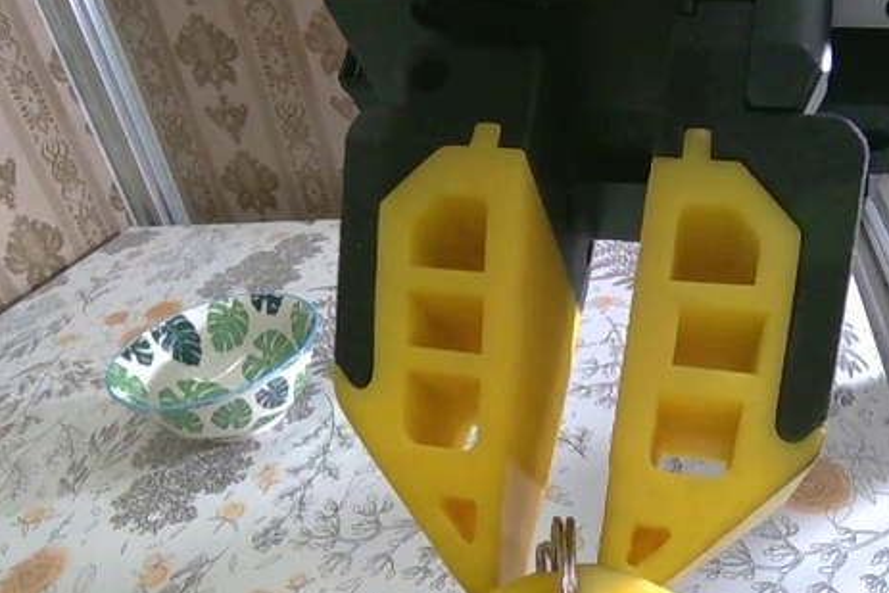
How wide should I open the fingers to get around the leaf-patterned bowl? Give it in inches.
4.7
